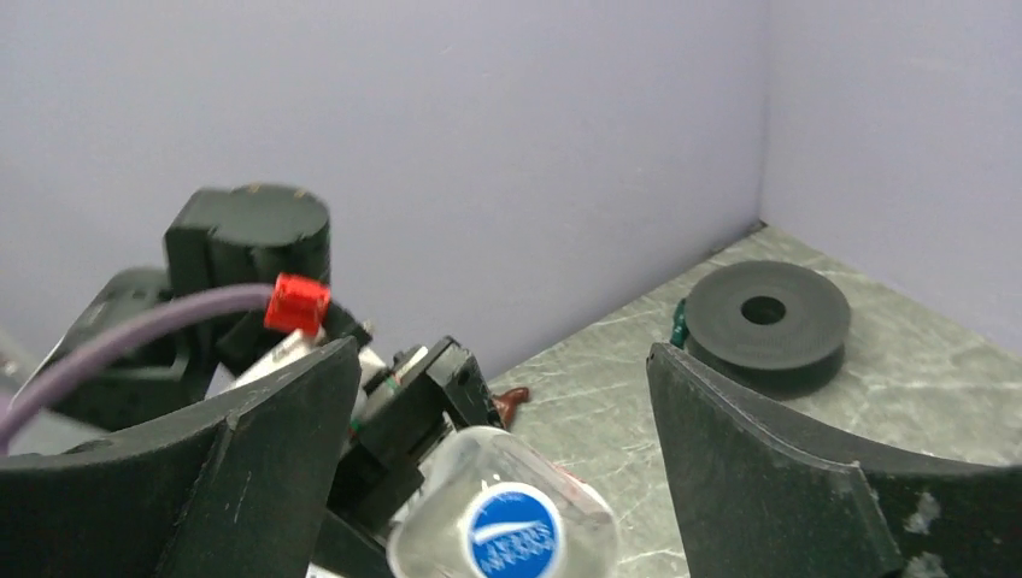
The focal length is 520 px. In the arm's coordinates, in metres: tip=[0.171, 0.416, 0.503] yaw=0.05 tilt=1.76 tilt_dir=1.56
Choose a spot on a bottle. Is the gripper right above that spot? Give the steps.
Bottle: at (505, 520)
Where the gripper would land: (568, 504)
Error right in the picture ≈ -0.011 m
Error up in the picture ≈ -0.026 m
Picture right, in the arm's axes = (cos(yaw), sin(yaw)) = (cos(0.05), sin(0.05)) = (0.999, 0.050)
Picture up, in the arm's axes = (-sin(yaw), cos(yaw)) = (-0.050, 0.999)
Move = error right × picture right + error up × picture up = -0.011 × (0.999, 0.050) + (-0.026) × (-0.050, 0.999) = (-0.010, -0.027) m
Target = tip + move = (0.171, 0.416) + (-0.010, -0.027) = (0.161, 0.389) m
Distance to move = √((-0.010)² + (-0.027)²) = 0.029 m
Lined up (within 0.02 m)? 0.029 ≥ 0.02, so no
